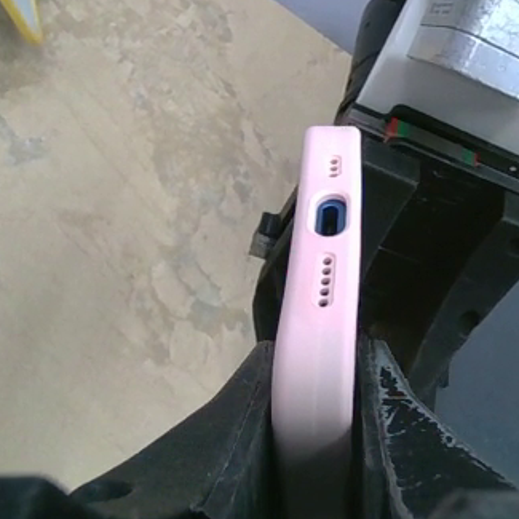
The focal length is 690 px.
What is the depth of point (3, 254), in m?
0.42
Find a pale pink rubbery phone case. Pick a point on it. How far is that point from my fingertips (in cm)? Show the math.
Where the fingertips would meet: at (326, 354), depth ≈ 14.8 cm
Pale pink rubbery phone case: at (316, 320), depth ≈ 10.8 cm
Forward = object depth - fingertip depth = 10.8 - 14.8 = -4.0 cm
Right of the fingertips ≈ 0.1 cm
Down from the fingertips ≈ -1.2 cm
Straight-line distance = √(forward² + right² + down²) = √((-4.0)² + 0.1² + (-1.2)²) = 4.2 cm
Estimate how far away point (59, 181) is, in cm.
47.3
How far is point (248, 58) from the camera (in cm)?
66.6
